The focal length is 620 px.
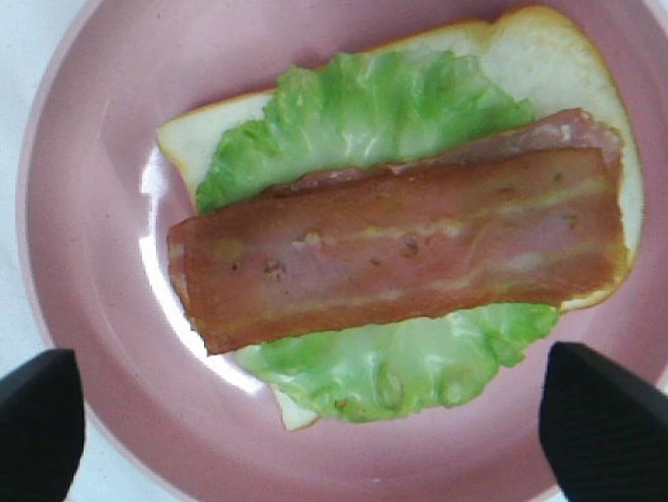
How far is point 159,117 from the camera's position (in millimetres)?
204

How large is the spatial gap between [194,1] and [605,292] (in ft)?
0.51

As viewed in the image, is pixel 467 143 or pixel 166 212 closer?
pixel 467 143

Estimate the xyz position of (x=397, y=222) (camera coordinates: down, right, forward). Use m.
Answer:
(-0.008, 0.018, 0.182)

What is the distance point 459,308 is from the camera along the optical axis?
18.8cm

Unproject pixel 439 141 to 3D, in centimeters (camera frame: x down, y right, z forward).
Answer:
(-3.2, 3.1, 18.4)

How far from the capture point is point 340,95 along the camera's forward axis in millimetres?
179

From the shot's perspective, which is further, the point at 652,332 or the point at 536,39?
the point at 652,332

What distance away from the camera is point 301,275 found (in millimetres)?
187

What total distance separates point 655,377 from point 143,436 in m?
0.17

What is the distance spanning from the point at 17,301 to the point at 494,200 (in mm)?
169

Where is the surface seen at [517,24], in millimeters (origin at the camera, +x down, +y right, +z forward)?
(-66, 53, 183)

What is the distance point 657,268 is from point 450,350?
0.236ft

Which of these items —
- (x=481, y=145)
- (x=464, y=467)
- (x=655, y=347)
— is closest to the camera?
(x=481, y=145)

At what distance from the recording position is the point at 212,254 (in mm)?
183

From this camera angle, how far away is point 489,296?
18.6cm

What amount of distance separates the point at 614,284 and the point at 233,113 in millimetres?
127

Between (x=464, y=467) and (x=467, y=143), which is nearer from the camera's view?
(x=467, y=143)

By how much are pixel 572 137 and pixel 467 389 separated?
8.4cm

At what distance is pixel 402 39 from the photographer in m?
0.18

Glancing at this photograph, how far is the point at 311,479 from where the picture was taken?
0.748 feet

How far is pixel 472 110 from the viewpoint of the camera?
182 mm

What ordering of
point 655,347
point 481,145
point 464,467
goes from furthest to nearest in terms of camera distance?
point 464,467, point 655,347, point 481,145
